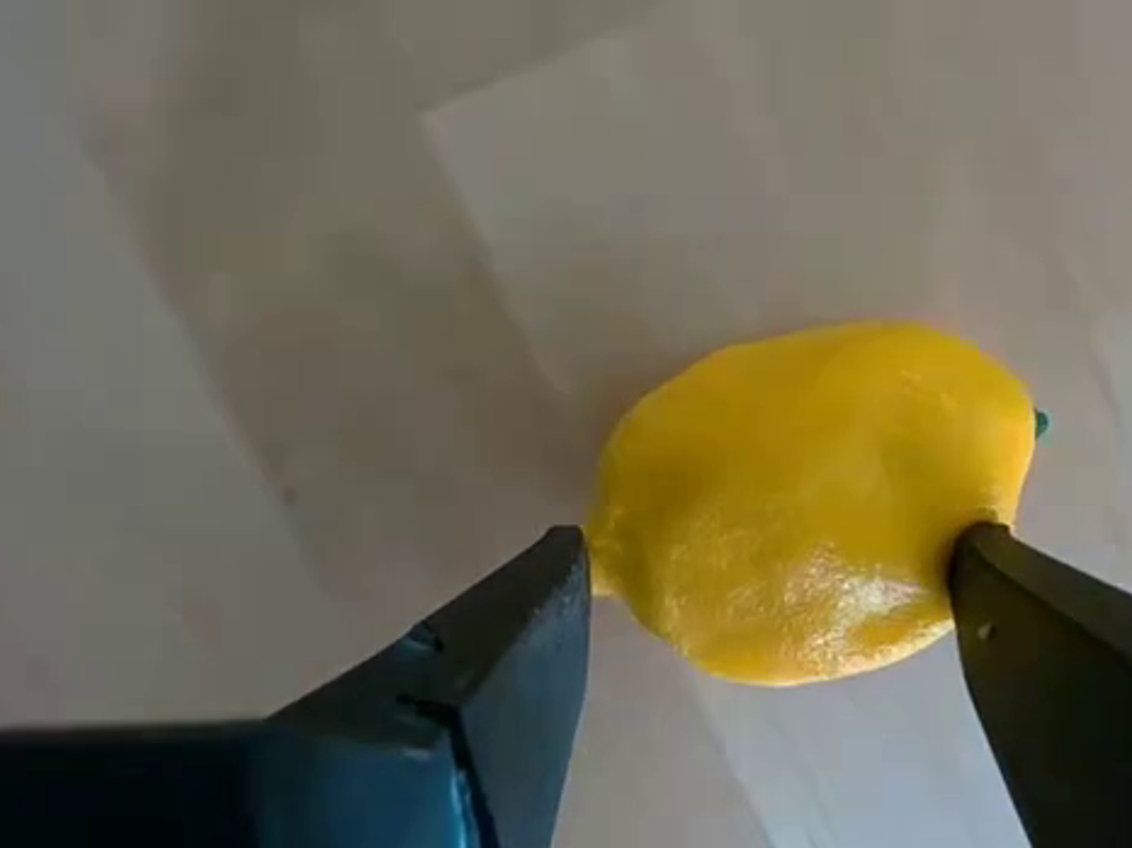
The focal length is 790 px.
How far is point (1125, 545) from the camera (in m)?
0.145
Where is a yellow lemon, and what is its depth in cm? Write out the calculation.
Pixel: (802, 465)
Edges: (787, 336), (844, 674)
Size in the image = sqrt((844 - 787)^2 + (674 - 336)^2) = 343 px
Physical size ≈ 4.6 cm
Distance = focal length * physical size / size in the image = 790 * 4.6 / 343 = 10.6 cm
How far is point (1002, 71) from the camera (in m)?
0.131
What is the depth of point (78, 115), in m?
0.115
